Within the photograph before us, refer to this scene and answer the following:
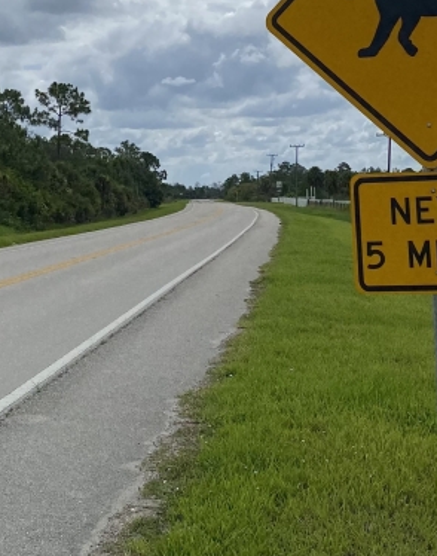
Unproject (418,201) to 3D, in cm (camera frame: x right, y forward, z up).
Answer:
(68, 277, 26)

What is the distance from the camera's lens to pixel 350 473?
15.4ft

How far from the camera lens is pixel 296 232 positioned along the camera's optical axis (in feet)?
107

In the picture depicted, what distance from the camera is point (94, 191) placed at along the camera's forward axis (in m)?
59.4

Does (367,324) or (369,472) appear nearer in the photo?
(369,472)

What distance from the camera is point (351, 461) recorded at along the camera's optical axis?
4888 mm

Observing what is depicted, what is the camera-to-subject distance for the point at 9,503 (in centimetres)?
468

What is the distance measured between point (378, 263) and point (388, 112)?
1.80 ft

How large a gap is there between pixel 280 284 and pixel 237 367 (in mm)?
6978

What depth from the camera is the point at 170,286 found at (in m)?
14.6

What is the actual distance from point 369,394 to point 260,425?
1168 mm

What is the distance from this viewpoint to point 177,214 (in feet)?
206

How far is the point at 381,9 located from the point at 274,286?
11559 mm

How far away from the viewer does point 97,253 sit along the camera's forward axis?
72.7 feet

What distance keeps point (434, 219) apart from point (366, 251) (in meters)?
0.26

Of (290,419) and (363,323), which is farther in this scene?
(363,323)

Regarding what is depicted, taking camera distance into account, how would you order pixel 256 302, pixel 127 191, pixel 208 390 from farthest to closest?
pixel 127 191
pixel 256 302
pixel 208 390

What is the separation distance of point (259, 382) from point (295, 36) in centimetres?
436

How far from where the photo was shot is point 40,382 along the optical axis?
747cm

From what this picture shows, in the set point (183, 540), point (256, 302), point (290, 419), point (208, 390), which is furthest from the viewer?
point (256, 302)

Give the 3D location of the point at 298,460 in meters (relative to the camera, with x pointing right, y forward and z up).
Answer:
(0.48, 4.98, -1.09)

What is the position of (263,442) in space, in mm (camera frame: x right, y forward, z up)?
(291, 5303, -1046)

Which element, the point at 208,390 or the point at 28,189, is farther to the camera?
the point at 28,189
